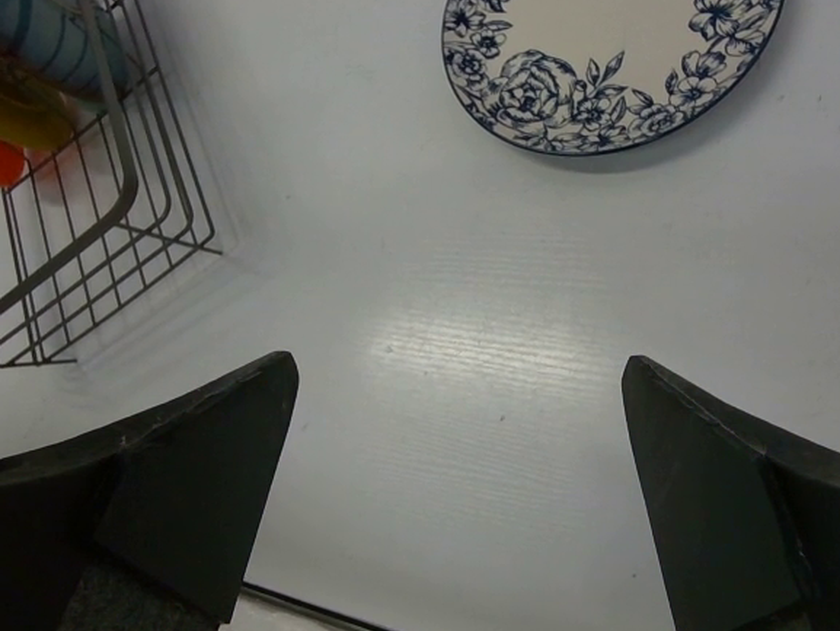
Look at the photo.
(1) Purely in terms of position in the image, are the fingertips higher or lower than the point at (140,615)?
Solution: higher
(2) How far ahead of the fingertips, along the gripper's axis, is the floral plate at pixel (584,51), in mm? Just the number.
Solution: 283
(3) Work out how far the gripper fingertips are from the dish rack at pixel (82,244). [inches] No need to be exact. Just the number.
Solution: 13
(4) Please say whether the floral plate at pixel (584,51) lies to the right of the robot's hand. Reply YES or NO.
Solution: YES
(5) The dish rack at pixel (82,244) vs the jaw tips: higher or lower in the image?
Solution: higher
